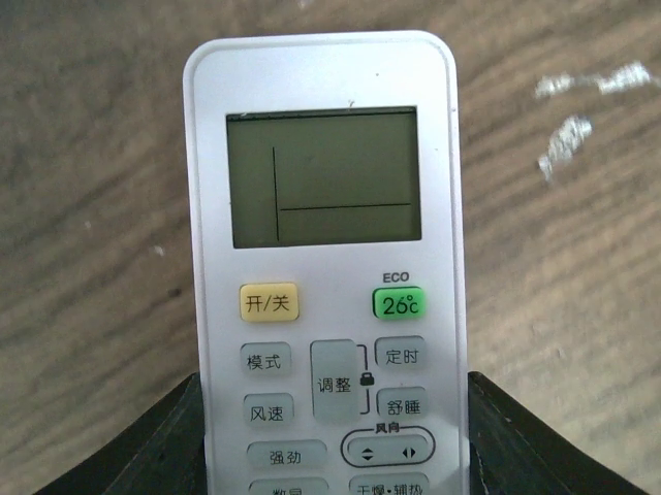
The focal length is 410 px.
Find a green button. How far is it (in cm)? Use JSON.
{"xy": [396, 303], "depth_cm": 8.3}
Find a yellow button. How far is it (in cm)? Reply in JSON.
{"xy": [264, 301], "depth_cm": 8.3}
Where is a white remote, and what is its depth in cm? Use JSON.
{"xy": [322, 136], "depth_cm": 8.2}
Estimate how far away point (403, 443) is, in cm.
8.5
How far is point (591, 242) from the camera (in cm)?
9.8
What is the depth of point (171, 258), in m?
0.100
